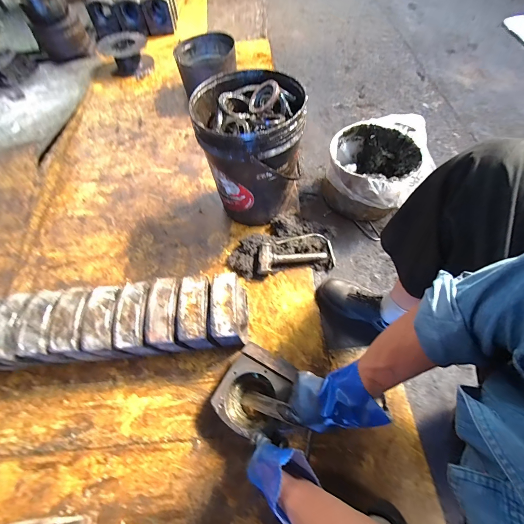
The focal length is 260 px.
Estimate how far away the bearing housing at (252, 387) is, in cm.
67.1
